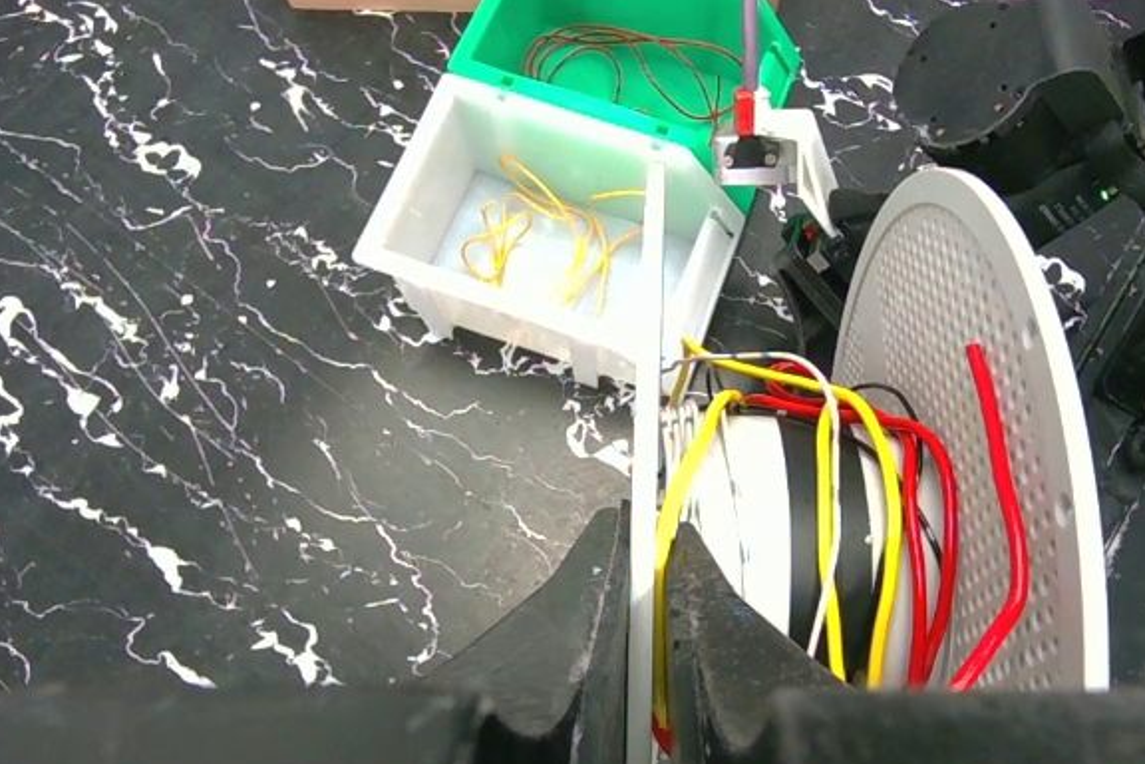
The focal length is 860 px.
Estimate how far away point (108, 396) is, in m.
0.483
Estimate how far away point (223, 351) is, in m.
0.495
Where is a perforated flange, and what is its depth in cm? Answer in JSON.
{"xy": [947, 285], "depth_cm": 17.2}
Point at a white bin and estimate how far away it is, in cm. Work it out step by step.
Pixel: (591, 160)
Edge pixels: (389, 184), (717, 294)
Size in pixels = sqrt((717 - 389)**2 + (294 - 184)**2) = 346 px
Real size ~ 18.4 cm
Depth = focal length * real size / size in pixels = 860 * 18.4 / 346 = 45.7 cm
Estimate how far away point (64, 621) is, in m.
0.447
